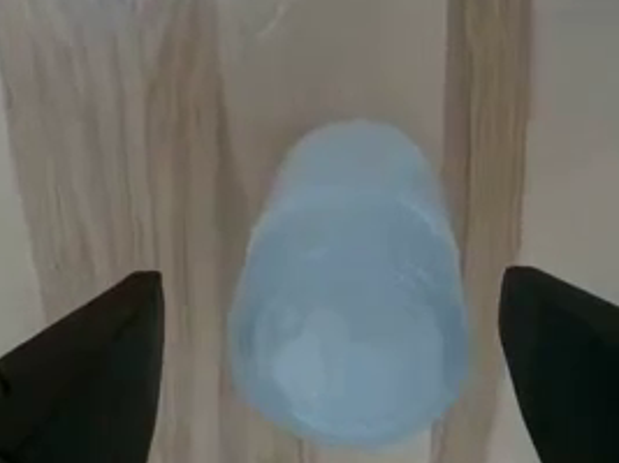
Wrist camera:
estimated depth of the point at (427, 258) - 3.9 inches
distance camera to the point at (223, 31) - 5.7 inches
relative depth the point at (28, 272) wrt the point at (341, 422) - 2.7 inches
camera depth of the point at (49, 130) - 6.1 inches
